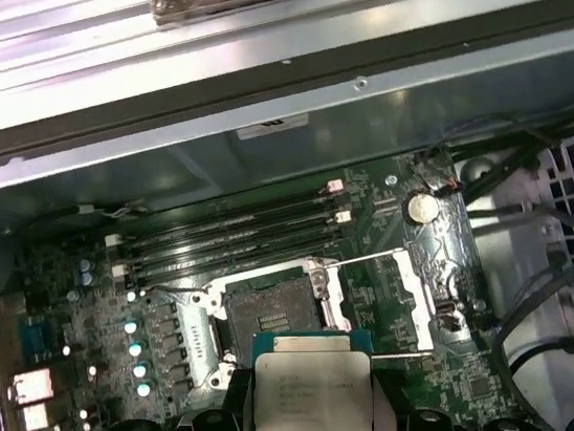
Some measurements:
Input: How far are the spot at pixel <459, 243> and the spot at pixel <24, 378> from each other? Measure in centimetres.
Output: Roughly 28.6 centimetres.
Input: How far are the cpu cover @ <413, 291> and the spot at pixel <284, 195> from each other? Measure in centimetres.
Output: Roughly 10.7 centimetres.
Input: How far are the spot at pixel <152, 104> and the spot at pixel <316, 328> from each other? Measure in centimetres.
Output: Roughly 18.3 centimetres.
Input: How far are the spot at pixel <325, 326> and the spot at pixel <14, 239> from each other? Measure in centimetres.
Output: Roughly 19.5 centimetres.
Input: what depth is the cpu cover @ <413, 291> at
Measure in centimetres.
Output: Its depth is about 27.4 centimetres.
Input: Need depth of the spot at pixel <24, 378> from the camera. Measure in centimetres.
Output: 24.5 centimetres or so.
